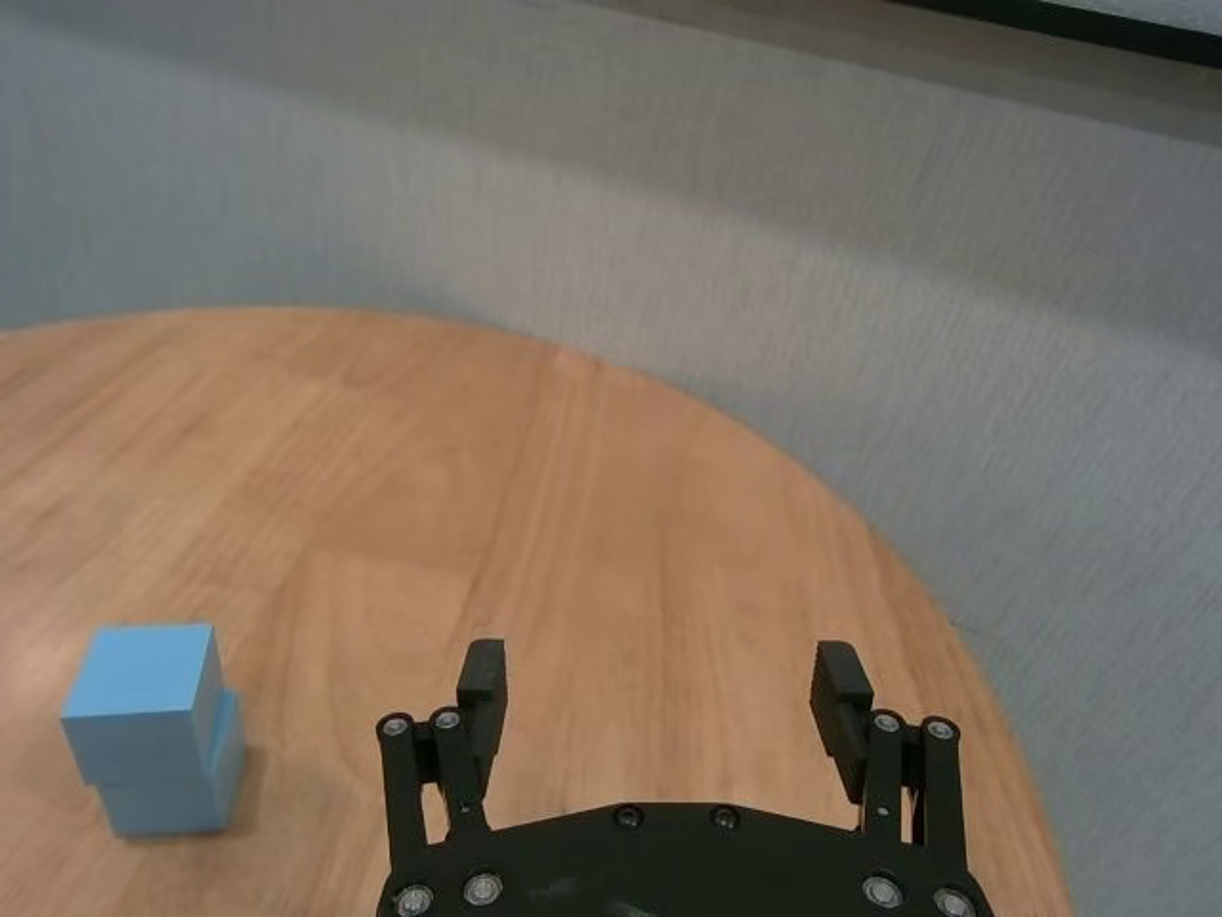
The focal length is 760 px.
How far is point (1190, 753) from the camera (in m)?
0.52
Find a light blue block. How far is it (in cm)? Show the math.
Position in the image: (138, 715)
Edges: (142, 627), (142, 782)
Apparent size = 782 − 627 = 155 px
Real size ≈ 4.2 cm
Distance from the camera = focal length × real size / apparent size = 760 × 4.2 / 155 = 20.6 cm
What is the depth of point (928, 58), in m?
0.38
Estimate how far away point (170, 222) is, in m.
0.60
